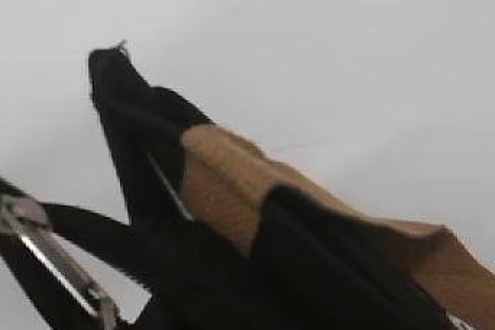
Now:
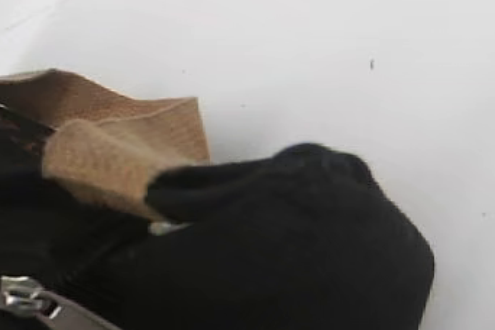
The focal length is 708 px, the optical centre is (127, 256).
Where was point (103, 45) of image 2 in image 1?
[399, 168]
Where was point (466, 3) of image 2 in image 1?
out of view
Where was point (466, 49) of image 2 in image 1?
out of view
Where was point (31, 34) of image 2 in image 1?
[313, 134]
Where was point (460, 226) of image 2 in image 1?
out of view
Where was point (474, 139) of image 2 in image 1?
out of view
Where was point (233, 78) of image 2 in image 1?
out of view
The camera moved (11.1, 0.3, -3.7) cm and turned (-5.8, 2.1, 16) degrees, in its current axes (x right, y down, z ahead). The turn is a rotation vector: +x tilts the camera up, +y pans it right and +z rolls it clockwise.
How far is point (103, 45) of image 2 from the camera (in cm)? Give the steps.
Match in image 1: (399, 168)
Lens distortion: small
With the camera's turn undone = (399, 168) rotated by (5.8, -2.1, -16) degrees = (331, 27)
Parallax in x = 331 - 103 = 228 px
Pixels from centre = 331 - 127 = 204 px
Depth = (focal length * move right - pixels from centre * move ahead) / parallax = (708 * 11.1 - 204 * (-3.7)) / 228 = (7858.8 - (-754.8)) / 228 = 8613.6 / 228 = 37.8 cm
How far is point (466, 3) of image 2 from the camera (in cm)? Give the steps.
Match in image 1: out of view, so can't triangulate
Depth: about 31.9 cm
